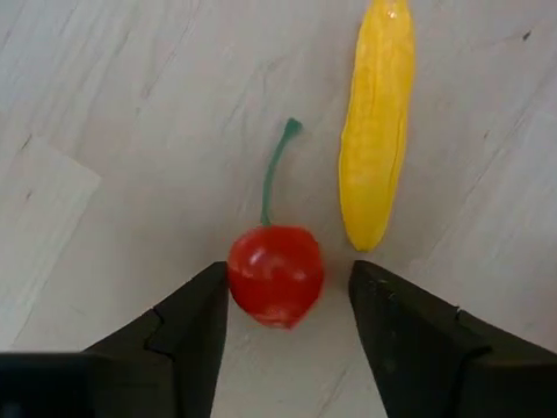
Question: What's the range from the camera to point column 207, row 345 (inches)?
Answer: 3.0 in

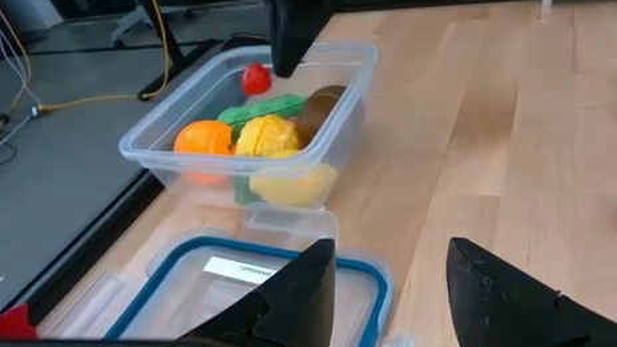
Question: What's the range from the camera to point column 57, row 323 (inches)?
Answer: 11.8 in

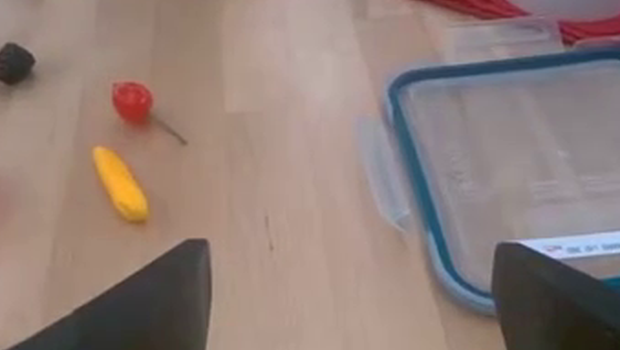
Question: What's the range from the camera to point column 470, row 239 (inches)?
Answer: 11.6 in

